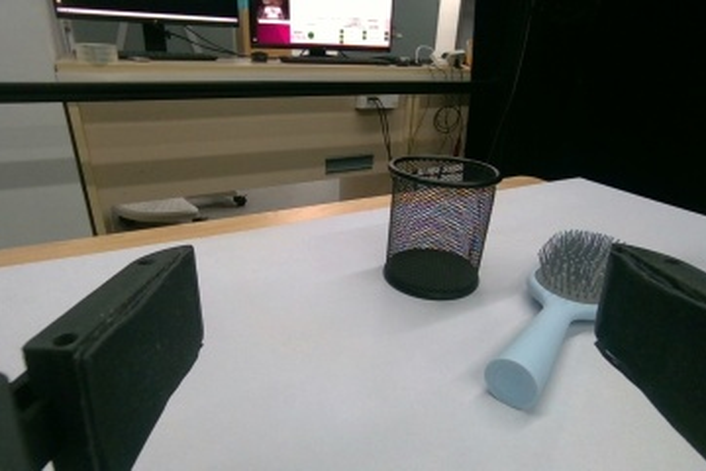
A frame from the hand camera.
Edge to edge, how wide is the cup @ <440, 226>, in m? 0.077 m
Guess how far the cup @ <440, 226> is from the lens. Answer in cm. 32.2 cm
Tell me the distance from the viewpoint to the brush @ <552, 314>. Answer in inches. 11.3 in
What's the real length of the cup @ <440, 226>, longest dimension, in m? 0.125 m
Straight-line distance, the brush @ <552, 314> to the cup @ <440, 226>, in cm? 9.8 cm
